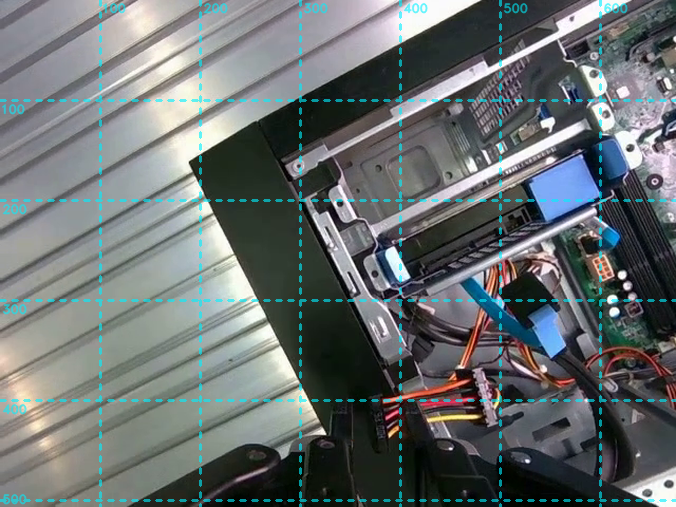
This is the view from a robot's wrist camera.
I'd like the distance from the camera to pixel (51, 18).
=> 14.1 in.
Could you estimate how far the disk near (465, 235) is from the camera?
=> 7.6 in.
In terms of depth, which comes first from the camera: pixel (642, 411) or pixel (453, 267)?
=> Pixel (453, 267).
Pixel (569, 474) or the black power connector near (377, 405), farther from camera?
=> The black power connector near (377, 405).
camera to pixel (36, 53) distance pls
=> 14.2 in.
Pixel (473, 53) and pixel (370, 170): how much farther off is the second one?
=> 6.8 in.
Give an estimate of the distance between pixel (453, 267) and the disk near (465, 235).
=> 0.7 in.
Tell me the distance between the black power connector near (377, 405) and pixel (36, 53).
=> 16.3 in.
